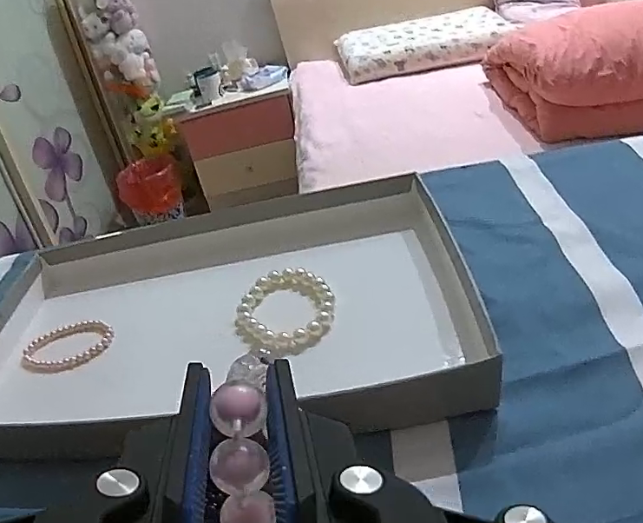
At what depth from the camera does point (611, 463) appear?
20.2 cm

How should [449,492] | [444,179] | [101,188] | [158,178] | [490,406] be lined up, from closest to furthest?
[449,492] → [490,406] → [444,179] → [158,178] → [101,188]

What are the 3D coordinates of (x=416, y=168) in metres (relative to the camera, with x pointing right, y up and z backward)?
(0.221, 0.210, -1.203)

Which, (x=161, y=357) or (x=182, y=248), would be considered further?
(x=182, y=248)

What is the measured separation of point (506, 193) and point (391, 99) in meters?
1.272

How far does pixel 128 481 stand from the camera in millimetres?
74

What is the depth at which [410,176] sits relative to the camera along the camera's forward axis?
1.319ft

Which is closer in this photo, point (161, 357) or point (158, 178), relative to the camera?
point (161, 357)

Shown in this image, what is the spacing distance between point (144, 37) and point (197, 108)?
413 mm

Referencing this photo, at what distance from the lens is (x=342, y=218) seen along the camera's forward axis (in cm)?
41.0

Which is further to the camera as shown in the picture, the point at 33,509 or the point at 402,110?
the point at 402,110

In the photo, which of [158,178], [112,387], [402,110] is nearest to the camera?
[112,387]

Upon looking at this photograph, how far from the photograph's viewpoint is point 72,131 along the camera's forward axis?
6.495 ft

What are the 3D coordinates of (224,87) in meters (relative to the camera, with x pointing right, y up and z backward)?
(-0.389, 0.719, -2.105)

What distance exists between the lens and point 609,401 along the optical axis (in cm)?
23.0

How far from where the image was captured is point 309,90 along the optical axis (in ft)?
6.041

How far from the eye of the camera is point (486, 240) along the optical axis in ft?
1.205

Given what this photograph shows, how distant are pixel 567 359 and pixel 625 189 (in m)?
0.197

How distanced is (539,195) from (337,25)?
1.922 meters

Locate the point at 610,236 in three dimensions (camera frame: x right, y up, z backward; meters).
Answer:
(0.204, 0.015, -0.336)

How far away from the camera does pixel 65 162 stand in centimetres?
188.6

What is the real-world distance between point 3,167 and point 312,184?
104.3 centimetres

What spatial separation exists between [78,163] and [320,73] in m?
1.039
